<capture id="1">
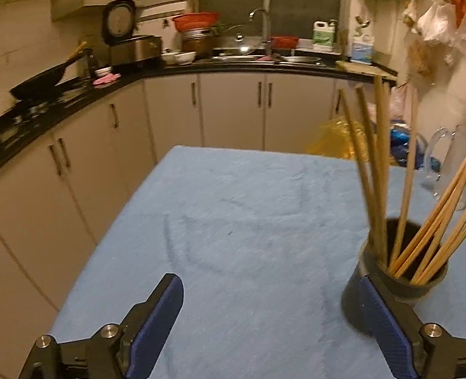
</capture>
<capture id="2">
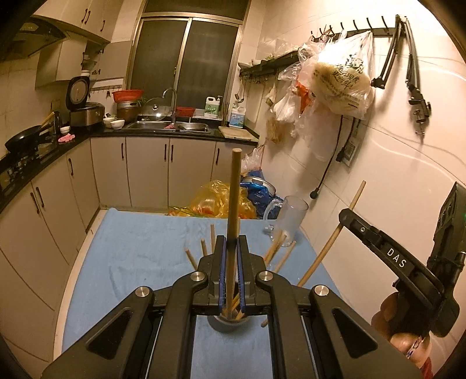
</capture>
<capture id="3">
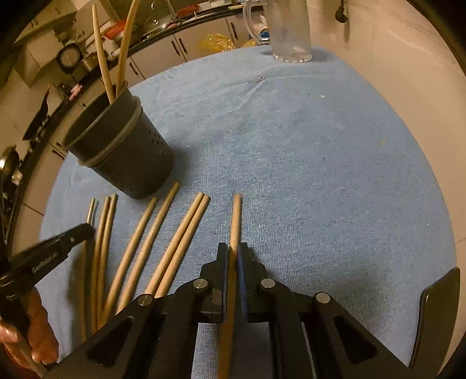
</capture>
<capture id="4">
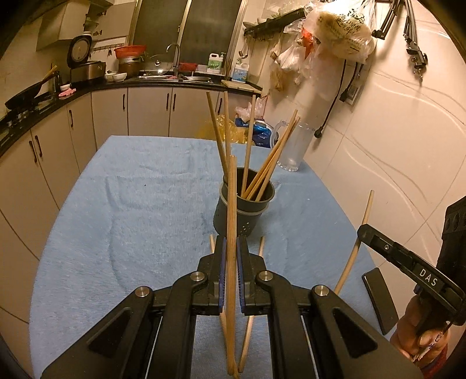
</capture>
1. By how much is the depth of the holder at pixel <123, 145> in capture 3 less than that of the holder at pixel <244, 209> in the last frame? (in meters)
0.13 m
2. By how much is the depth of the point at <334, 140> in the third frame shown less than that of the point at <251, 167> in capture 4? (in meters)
0.36 m
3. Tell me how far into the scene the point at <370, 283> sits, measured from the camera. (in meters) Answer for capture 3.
about 0.09 m
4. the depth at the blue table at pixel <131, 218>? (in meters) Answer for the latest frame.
about 0.28 m
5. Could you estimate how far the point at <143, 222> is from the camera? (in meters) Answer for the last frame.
about 0.28 m
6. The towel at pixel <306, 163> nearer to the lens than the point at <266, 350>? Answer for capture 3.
no
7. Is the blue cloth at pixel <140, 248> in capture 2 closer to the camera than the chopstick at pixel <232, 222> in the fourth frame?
no
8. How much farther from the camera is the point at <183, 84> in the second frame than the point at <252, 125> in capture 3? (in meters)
1.40 m
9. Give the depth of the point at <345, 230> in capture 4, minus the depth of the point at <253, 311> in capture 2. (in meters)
0.33 m
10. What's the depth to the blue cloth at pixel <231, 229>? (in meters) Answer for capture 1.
about 0.35 m
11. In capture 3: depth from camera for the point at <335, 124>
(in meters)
about 0.16 m
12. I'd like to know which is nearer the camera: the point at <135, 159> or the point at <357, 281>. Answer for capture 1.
the point at <357, 281>
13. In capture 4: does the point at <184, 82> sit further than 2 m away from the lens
no
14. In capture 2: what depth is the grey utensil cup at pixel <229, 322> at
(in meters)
about 0.25 m
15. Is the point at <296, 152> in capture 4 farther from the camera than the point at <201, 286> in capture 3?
yes
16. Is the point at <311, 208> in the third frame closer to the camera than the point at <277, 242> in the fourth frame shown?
yes
